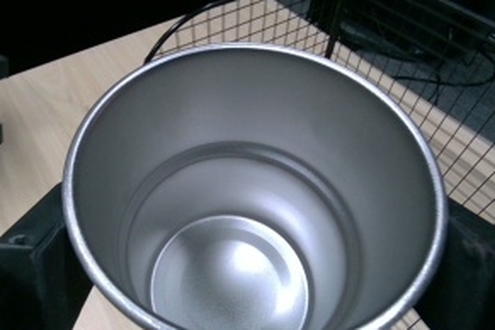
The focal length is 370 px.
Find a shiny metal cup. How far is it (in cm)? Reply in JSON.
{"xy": [256, 204], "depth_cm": 12.5}
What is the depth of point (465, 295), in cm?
6.3
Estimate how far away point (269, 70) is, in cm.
8.9
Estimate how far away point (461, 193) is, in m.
0.35
